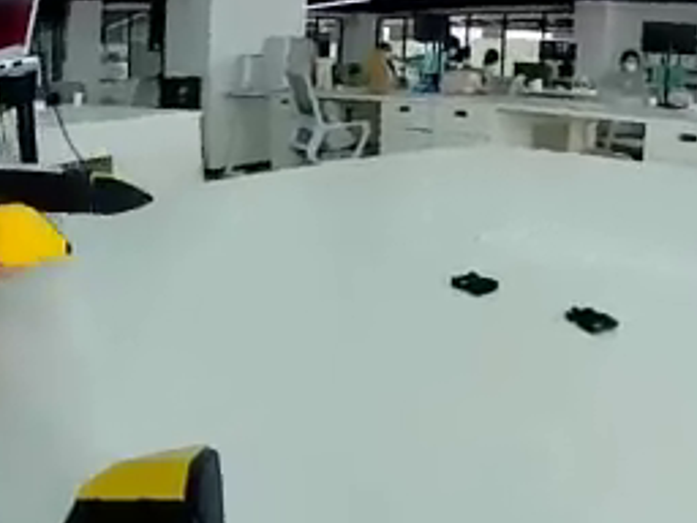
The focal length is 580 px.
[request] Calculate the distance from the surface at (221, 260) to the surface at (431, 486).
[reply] About 0.310 m apart.
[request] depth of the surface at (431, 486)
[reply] The surface at (431, 486) sits about 0.199 m away.
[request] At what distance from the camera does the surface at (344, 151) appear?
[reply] Estimated at 3.436 m.
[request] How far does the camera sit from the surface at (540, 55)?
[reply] Looks like 4.573 m.
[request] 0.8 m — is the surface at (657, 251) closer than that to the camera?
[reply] yes
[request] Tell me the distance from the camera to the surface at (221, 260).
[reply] The surface at (221, 260) sits about 0.467 m away.
